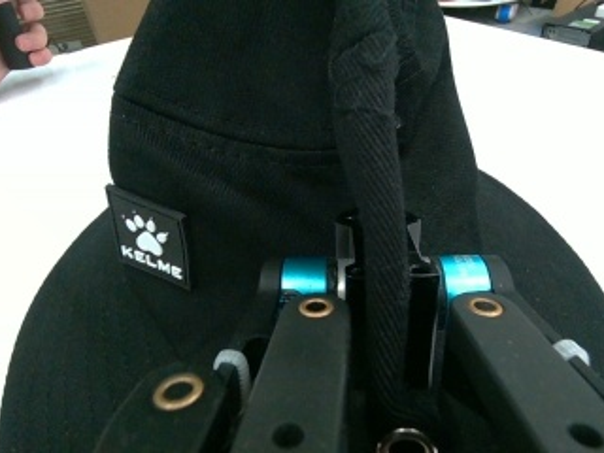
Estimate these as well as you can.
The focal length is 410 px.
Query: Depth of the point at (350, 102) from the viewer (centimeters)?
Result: 7.5 cm, roughly.
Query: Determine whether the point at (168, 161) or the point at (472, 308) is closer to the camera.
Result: The point at (472, 308) is nearer.
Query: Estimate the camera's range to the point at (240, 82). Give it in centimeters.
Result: It's 12.2 cm away.
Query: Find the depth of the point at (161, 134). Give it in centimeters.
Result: Approximately 11.2 cm.
